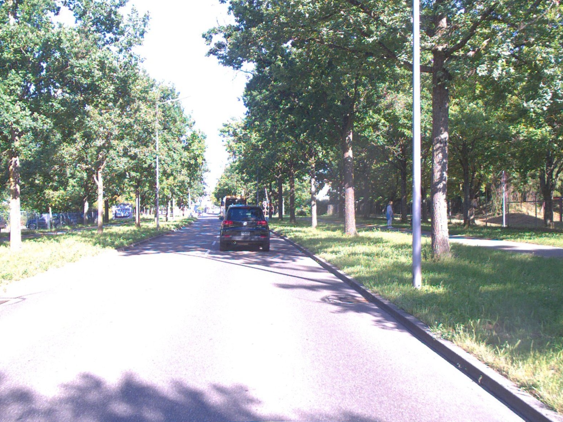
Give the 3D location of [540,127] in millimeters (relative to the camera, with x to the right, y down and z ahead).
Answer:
(11615, -3581, 26321)

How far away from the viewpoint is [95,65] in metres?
16.8

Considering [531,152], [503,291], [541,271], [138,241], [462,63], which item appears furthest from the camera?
[138,241]

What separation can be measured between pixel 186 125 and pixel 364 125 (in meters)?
21.5

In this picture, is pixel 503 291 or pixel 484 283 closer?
pixel 503 291

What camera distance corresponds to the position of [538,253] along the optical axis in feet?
54.6

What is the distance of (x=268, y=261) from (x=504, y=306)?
988 cm

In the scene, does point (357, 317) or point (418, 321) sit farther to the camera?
point (357, 317)

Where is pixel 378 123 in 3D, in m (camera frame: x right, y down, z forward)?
(4.14, -3.57, 24.76)

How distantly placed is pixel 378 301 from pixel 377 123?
56.0 ft

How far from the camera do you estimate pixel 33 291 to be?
11.5m

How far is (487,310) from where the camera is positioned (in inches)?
314

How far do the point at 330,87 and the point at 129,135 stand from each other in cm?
1896

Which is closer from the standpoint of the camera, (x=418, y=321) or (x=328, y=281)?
(x=418, y=321)

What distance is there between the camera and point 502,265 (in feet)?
41.9

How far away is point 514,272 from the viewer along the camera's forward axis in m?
11.9

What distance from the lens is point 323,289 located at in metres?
11.4

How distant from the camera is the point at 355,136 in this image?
2725cm

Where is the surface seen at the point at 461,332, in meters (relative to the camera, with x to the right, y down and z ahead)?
(2.03, 1.30, 6.60)

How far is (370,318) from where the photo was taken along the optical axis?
330 inches

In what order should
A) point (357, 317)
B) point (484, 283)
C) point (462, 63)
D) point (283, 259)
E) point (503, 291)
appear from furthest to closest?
1. point (283, 259)
2. point (462, 63)
3. point (484, 283)
4. point (503, 291)
5. point (357, 317)

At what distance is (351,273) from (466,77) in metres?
5.49

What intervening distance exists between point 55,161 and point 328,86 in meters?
20.6
